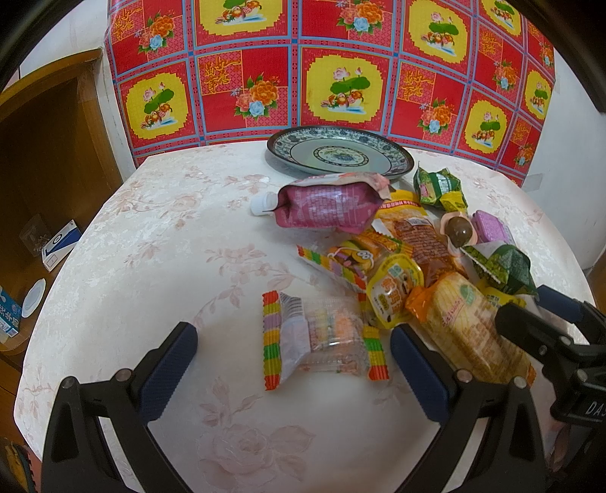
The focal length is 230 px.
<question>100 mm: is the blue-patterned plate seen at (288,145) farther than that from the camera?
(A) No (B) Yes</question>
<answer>(B)</answer>
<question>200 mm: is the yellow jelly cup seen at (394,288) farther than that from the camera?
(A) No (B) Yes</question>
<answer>(A)</answer>
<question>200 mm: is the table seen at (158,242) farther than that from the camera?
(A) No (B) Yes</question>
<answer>(A)</answer>
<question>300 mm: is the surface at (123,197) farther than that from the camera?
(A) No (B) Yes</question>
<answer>(A)</answer>
